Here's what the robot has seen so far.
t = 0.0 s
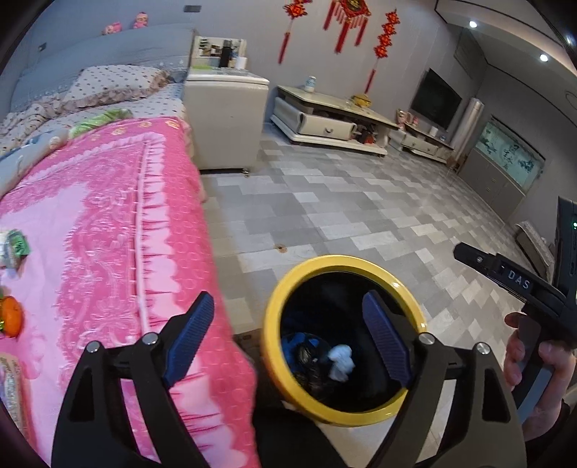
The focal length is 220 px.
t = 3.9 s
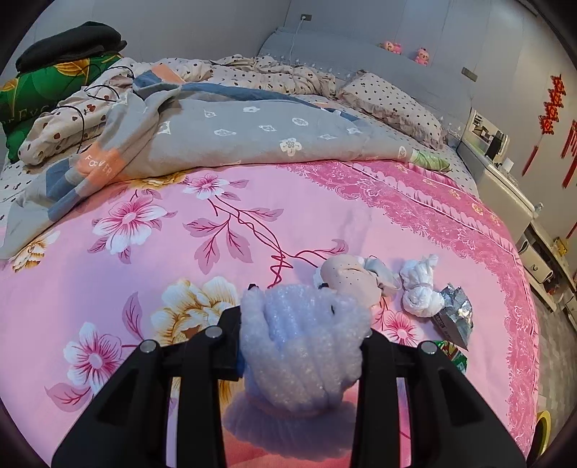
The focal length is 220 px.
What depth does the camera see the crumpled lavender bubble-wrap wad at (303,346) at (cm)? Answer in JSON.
{"answer_cm": 7.2}
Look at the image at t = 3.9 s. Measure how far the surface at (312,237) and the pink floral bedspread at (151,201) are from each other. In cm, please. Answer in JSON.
{"answer_cm": 21.3}
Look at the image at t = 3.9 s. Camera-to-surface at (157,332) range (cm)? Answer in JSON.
{"answer_cm": 14.5}
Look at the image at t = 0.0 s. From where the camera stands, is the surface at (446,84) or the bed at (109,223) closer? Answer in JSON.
{"answer": "bed at (109,223)"}
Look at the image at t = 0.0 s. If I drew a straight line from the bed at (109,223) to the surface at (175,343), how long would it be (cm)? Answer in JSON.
{"answer_cm": 27.6}
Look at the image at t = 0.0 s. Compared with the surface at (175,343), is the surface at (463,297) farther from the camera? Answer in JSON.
{"answer": true}
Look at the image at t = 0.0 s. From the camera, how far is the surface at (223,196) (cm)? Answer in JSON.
{"answer_cm": 114.9}
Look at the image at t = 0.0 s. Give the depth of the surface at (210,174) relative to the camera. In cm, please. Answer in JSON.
{"answer_cm": 126.6}
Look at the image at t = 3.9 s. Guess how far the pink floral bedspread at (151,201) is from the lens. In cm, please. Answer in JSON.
{"answer_cm": 24.4}
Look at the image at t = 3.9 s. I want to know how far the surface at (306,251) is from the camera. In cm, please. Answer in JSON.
{"answer_cm": 25.4}
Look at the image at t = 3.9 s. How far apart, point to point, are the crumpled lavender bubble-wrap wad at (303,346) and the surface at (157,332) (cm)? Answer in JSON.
{"answer_cm": 14.0}
